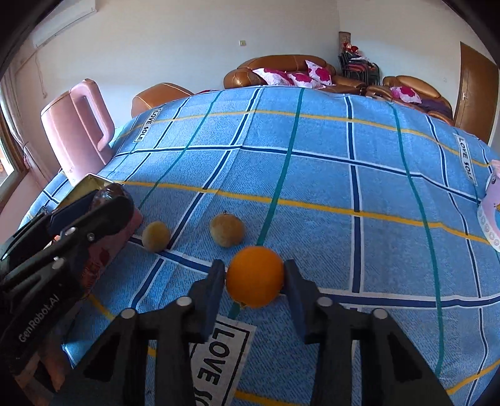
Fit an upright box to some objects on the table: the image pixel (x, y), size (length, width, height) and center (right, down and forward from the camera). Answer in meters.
small brown fruit: [227, 230], [0.025, 0.022, 0.019], [-0.017, 0.023, 0.145] m
small brown fruit: [156, 236], [0.026, 0.019, 0.018], [-0.081, 0.031, 0.152] m

